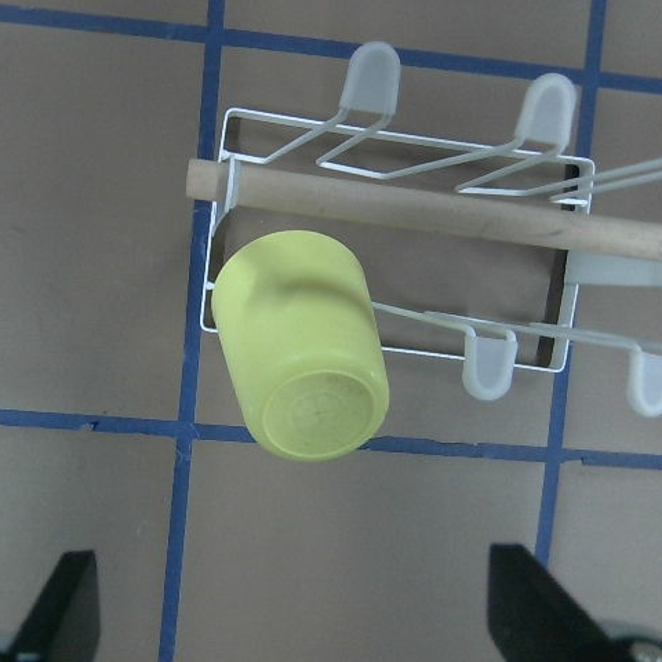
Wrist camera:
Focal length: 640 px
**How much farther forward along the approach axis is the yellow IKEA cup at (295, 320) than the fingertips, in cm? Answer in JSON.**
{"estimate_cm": 9}

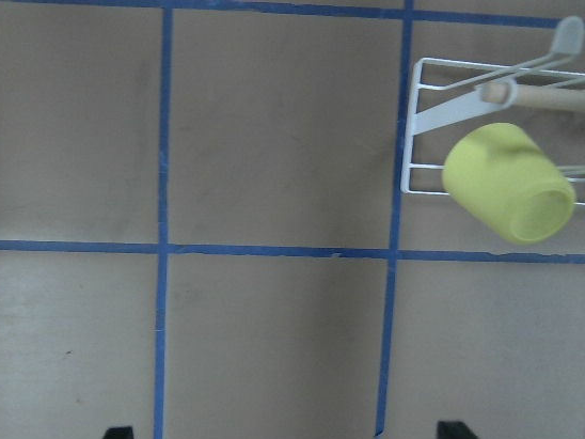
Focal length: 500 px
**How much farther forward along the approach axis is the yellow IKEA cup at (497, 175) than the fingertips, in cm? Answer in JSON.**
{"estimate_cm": 22}

